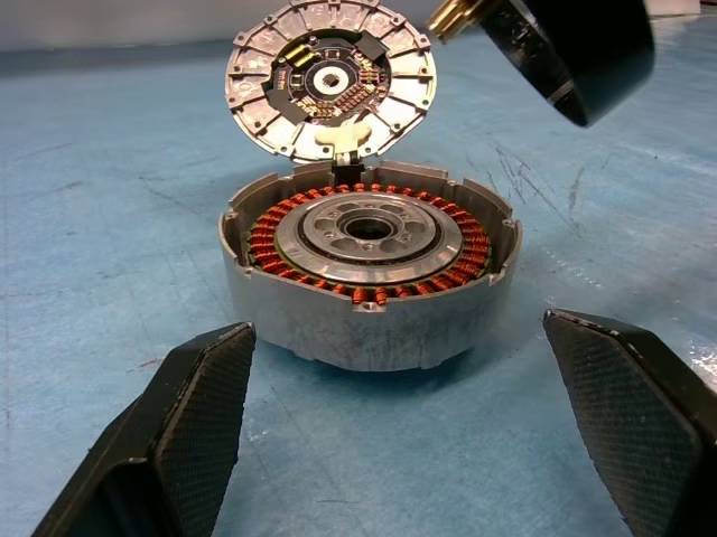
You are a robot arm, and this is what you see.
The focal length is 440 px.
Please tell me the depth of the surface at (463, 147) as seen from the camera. roughly 28.2 cm
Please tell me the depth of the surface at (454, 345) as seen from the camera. roughly 12.9 cm
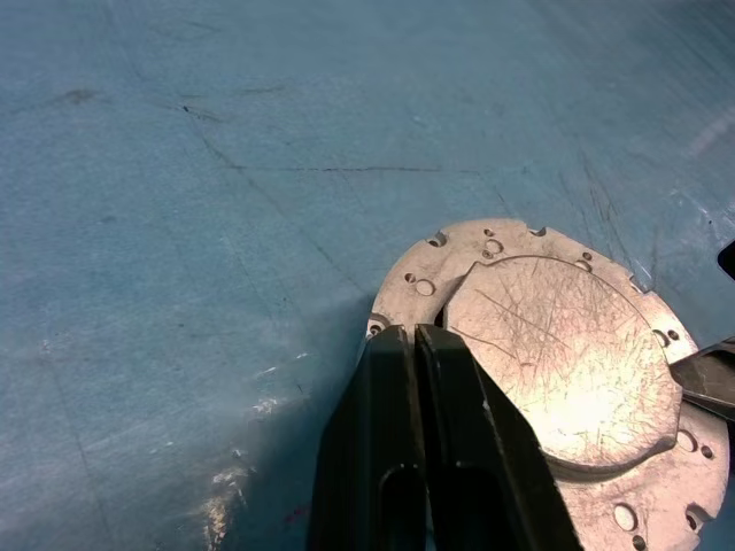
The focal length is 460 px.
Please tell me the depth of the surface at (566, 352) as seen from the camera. roughly 10.8 cm
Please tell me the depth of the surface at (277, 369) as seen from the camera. roughly 13.7 cm
